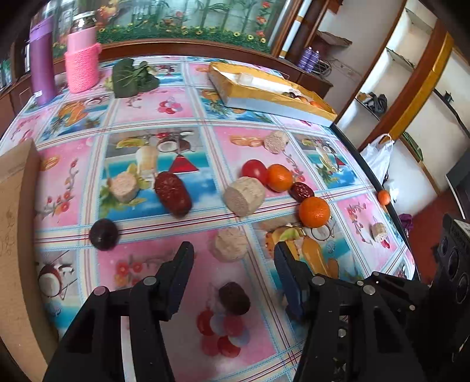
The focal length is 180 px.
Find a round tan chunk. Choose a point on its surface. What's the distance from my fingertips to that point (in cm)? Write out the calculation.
Where the fingertips would meet: at (233, 244), depth ≈ 13.1 cm
Round tan chunk: at (245, 194), depth ≈ 15.7 cm
Ahead = object depth − fingertip depth = 15.7 − 13.1 = 2.6 cm
Right of the fingertips ≈ 1.0 cm
Down from the fingertips ≈ -3.8 cm
Straight-line distance = √(ahead² + right² + down²) = √(2.6² + 1.0² + (-3.8)²) = 4.7 cm
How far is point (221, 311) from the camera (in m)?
0.122
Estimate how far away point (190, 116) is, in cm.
24.8
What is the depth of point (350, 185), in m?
0.276
